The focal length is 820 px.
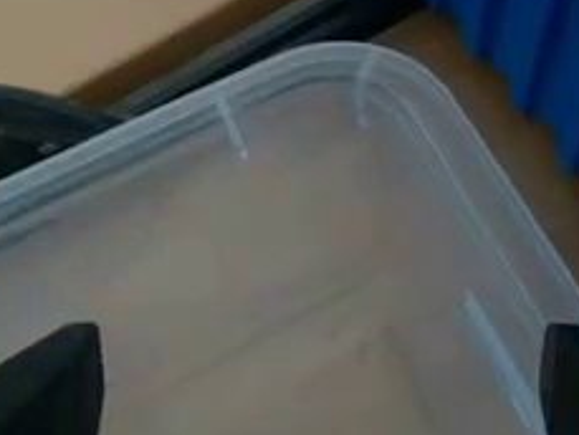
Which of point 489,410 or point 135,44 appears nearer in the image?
point 489,410

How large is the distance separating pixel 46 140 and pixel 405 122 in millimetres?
216

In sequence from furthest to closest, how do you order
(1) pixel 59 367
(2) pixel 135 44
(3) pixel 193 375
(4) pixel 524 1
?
1. (2) pixel 135 44
2. (3) pixel 193 375
3. (4) pixel 524 1
4. (1) pixel 59 367

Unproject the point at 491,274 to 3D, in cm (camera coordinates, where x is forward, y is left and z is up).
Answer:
(18.3, -4.5, -1.3)

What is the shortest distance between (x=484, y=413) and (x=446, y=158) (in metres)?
0.152

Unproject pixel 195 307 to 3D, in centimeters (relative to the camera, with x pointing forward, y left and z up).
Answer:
(34.7, 4.0, -3.8)

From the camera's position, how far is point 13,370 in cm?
8.9

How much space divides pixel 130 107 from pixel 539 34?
21.2 centimetres

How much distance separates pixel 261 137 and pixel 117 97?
22.5 centimetres

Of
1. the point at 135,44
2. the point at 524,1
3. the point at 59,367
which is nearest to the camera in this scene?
the point at 59,367

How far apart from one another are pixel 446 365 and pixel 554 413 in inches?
8.62

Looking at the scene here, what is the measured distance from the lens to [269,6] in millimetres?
429

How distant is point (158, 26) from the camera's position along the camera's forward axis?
42.1 centimetres

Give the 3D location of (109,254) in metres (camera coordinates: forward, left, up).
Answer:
(0.365, 0.081, -0.016)

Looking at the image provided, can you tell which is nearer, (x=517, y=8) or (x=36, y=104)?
(x=517, y=8)

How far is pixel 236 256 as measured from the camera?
35.5 cm

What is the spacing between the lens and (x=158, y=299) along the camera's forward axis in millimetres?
352

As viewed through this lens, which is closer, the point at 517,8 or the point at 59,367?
the point at 59,367

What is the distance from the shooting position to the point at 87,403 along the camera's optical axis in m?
0.097

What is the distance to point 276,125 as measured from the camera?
216mm

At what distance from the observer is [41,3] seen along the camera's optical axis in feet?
1.453

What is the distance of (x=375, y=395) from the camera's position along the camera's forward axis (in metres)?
0.318

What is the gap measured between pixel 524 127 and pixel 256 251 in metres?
0.126
